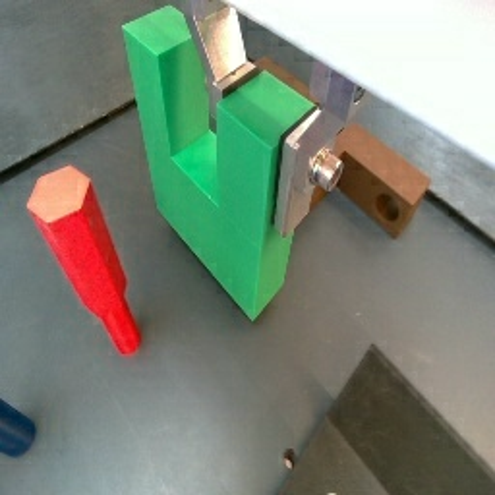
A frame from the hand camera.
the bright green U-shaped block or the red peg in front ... the red peg
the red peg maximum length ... 0.099 metres
